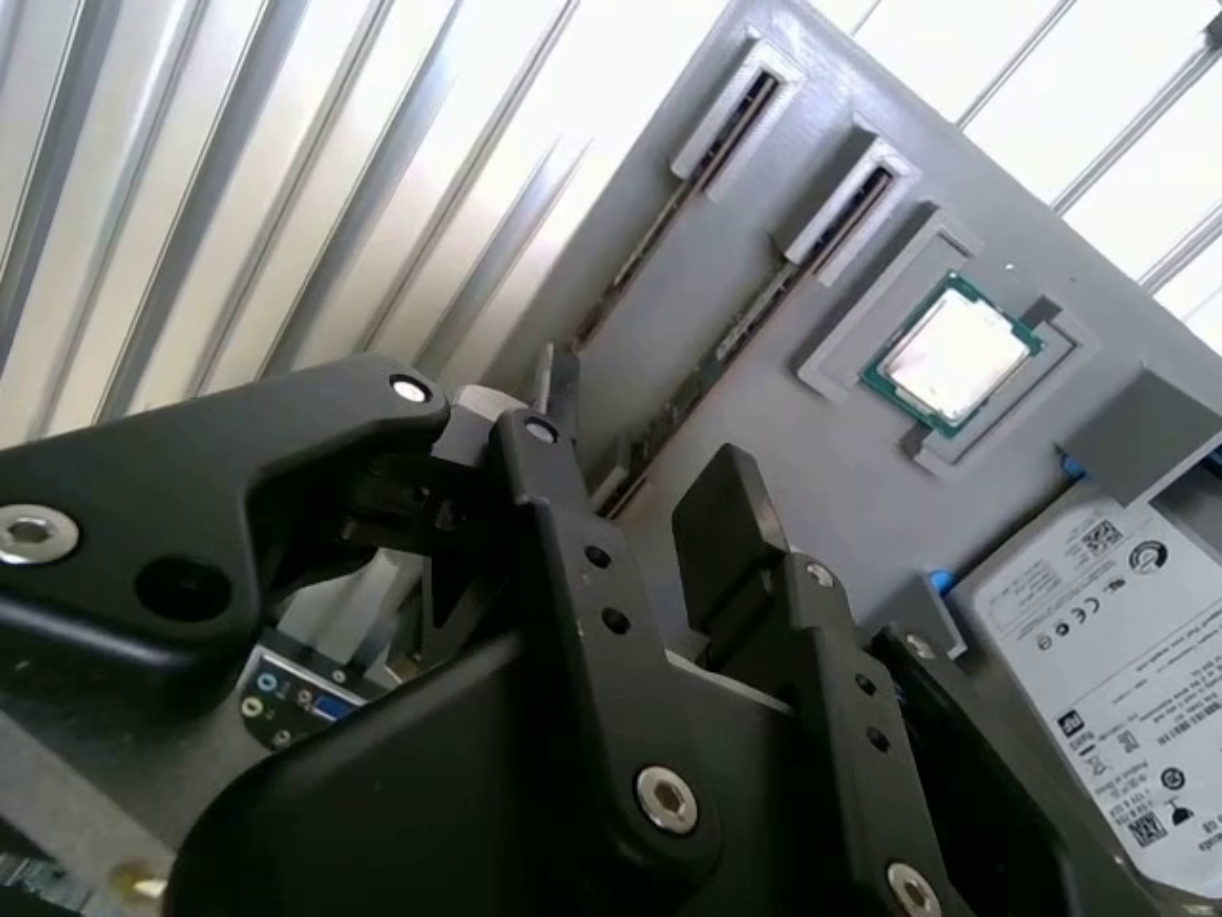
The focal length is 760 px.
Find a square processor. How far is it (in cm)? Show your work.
Pixel: (957, 352)
Opposite edges: (906, 410), (997, 309)
Size in the image = √((997 − 906)² + (410 − 309)²) = 136 px
Actual size ≈ 3.6 cm
Distance from the camera = focal length × actual size / size in the image = 760 × 3.6 / 136 = 20.1 cm
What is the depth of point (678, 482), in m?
0.248
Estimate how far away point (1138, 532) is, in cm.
20.6
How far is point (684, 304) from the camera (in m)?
0.220
